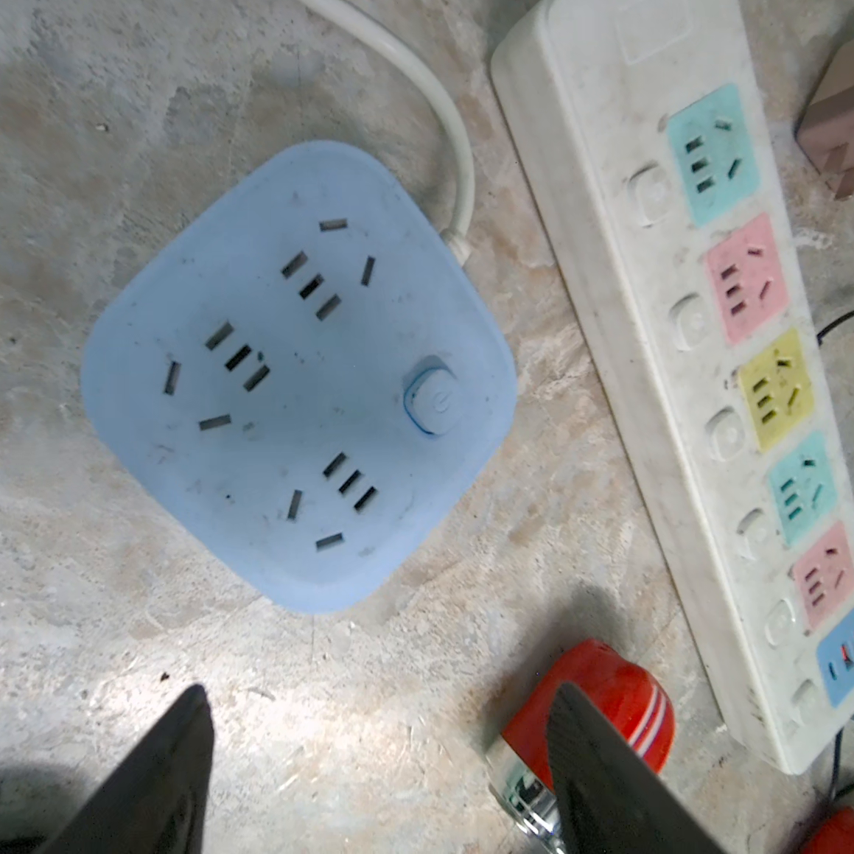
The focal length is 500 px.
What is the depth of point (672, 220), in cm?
16.3
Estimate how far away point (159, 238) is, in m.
0.138
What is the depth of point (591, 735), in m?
0.078
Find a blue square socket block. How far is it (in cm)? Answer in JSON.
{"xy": [294, 376], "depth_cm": 12.5}
